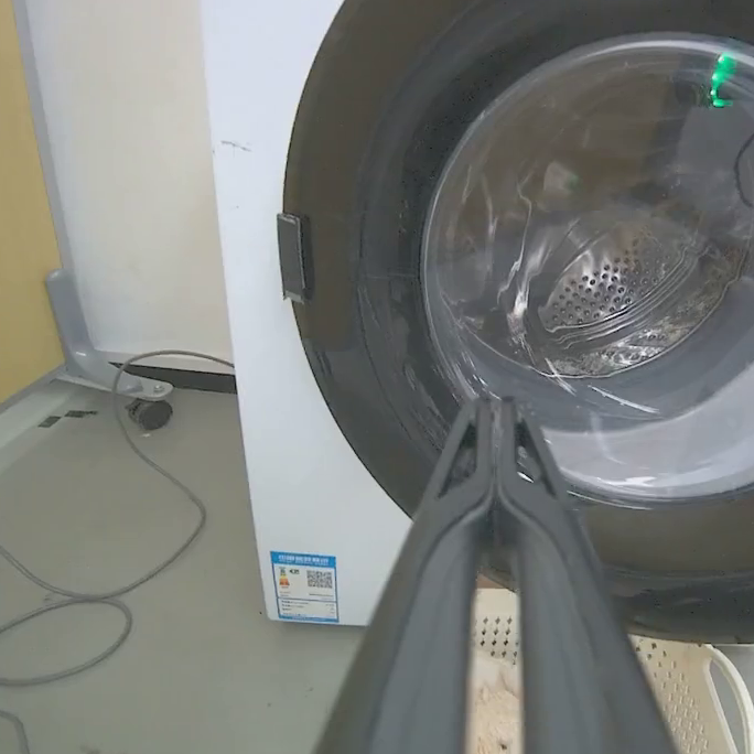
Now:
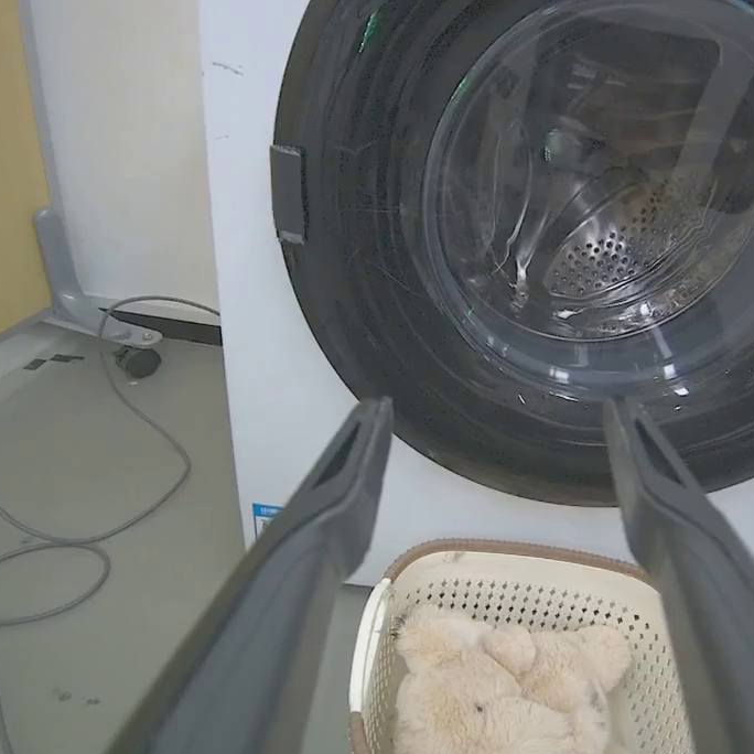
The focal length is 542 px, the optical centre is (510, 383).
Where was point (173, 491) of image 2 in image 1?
[190, 541]
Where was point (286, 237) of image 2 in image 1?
[292, 298]
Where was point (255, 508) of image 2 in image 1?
[273, 556]
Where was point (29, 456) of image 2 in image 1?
[48, 514]
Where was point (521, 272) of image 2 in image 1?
[519, 307]
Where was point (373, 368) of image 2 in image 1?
[382, 417]
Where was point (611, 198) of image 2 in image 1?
[604, 232]
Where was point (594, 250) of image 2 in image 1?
[590, 282]
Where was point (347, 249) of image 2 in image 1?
[353, 307]
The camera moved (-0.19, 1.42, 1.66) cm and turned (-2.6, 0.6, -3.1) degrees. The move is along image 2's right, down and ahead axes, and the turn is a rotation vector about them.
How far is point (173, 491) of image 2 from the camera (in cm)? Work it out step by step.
Same point in image 1: (190, 541)
Lens distortion: small
Corrected for the turn = (190, 541) rotated by (2.6, -0.6, 3.1) degrees = (179, 498)
Disparity in y = 498 - 491 = 7 px, too small to triangulate
Estimated depth: about 75.0 cm
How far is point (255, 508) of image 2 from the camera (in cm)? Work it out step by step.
Same point in image 1: (273, 556)
Lens distortion: small
Corrected for the turn = (273, 556) rotated by (2.6, -0.6, 3.1) degrees = (261, 517)
Disparity in y = 517 - 508 = 9 px, too small to triangulate
Estimated depth: about 56.6 cm
